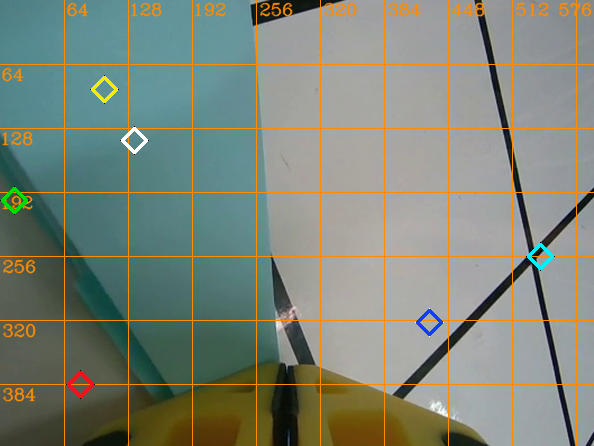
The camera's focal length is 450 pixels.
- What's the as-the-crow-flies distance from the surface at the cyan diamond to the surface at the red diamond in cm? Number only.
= 15.6
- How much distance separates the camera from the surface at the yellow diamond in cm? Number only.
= 6.8
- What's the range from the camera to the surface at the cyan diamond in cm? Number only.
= 16.5
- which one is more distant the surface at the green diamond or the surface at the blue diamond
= surface at the blue diamond
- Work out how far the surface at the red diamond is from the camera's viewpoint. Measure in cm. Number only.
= 7.2
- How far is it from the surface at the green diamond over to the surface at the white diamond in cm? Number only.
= 2.0
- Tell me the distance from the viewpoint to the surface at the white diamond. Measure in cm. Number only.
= 7.2
